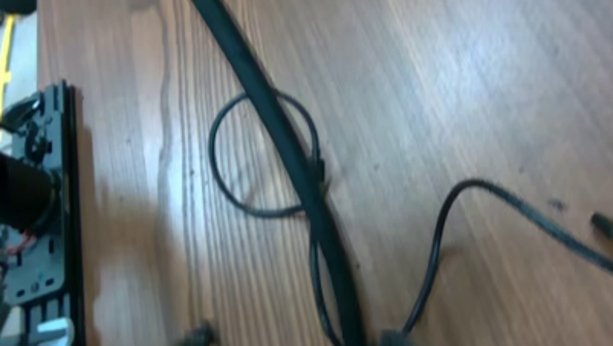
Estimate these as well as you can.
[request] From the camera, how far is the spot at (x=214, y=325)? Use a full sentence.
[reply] The distance between the lens and the spot at (x=214, y=325) is 407 mm.
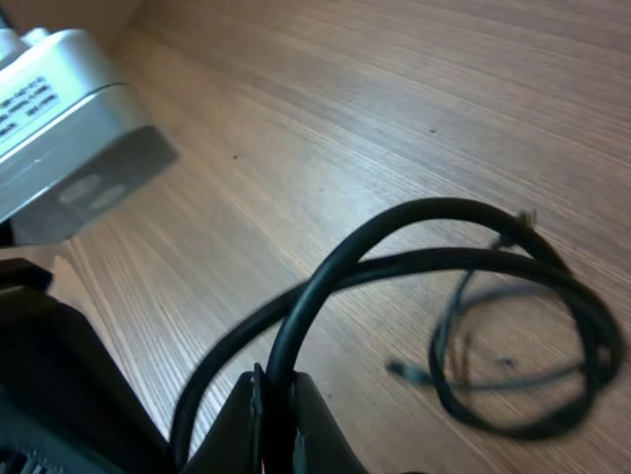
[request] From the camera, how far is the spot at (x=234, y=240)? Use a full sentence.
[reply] The distance between the lens and the spot at (x=234, y=240) is 438 mm.
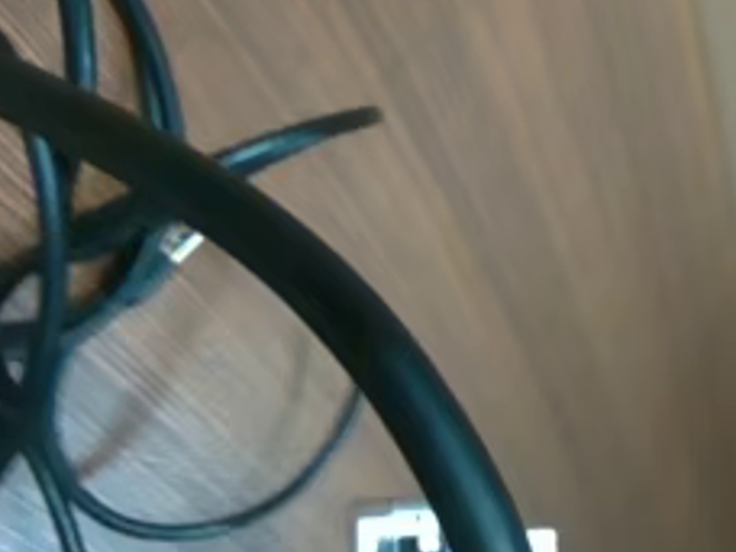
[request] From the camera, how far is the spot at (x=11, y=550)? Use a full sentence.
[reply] The distance between the lens and the spot at (x=11, y=550) is 342 mm.
